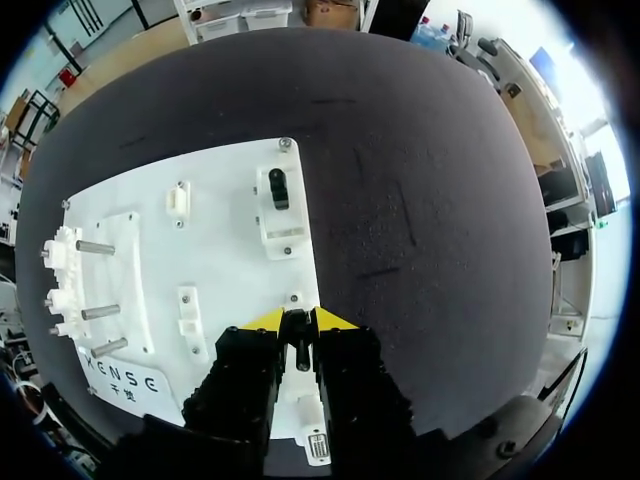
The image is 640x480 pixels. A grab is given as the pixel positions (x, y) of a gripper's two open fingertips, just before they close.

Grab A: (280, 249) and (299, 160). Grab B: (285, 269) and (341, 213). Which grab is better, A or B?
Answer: A

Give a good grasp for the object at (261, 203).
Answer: [[245, 204], [318, 199]]

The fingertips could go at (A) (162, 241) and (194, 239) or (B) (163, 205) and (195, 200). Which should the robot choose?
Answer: B

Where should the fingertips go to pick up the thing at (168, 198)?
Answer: [[161, 204], [198, 203]]

